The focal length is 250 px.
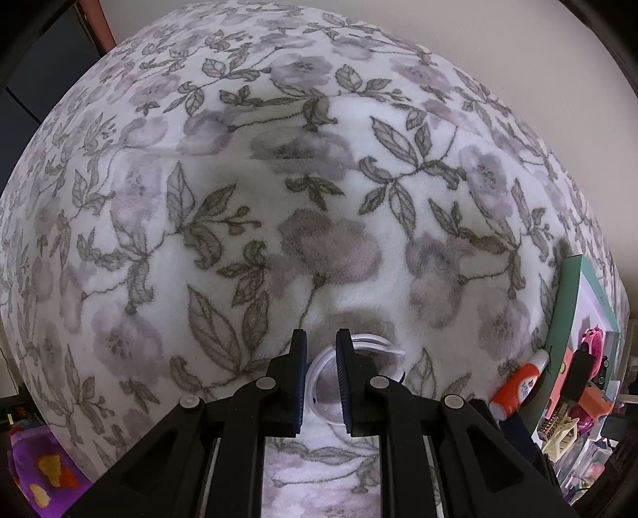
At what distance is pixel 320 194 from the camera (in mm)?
155

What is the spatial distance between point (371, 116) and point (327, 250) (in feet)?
0.396

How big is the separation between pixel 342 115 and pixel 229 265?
14.3 cm

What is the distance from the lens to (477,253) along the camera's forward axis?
0.157 meters

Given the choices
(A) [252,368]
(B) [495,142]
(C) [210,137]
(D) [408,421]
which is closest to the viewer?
(D) [408,421]

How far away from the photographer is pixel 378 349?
0.139 m

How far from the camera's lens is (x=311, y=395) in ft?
0.437

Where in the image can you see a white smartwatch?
(359,347)

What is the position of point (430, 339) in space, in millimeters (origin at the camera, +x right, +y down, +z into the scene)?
(74, 44, 146)

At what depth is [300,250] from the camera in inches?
5.86

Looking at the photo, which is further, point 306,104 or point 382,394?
point 306,104

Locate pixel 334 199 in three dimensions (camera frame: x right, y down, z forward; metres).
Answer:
(0.011, -0.049, 0.155)

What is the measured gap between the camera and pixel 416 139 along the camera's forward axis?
169 millimetres

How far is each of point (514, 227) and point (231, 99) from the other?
274 mm

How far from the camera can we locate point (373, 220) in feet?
0.508

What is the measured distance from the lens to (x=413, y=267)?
15.2 centimetres

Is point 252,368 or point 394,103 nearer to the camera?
point 252,368

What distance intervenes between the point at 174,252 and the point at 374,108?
18.8 cm
